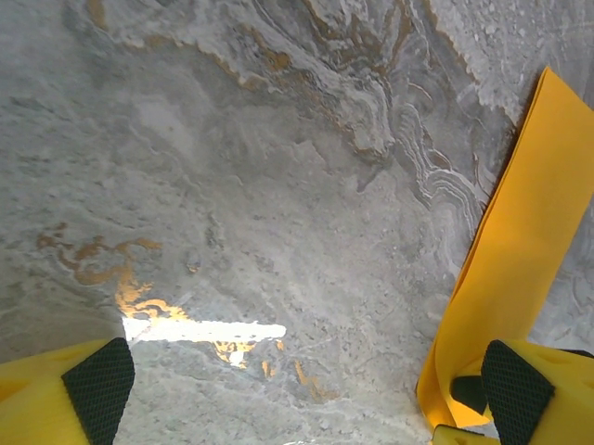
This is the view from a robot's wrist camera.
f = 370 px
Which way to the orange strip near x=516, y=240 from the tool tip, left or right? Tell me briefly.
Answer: Right, judging by the image.
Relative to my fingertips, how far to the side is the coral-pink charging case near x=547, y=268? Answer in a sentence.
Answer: This image doesn't seem to have a coral-pink charging case in it.
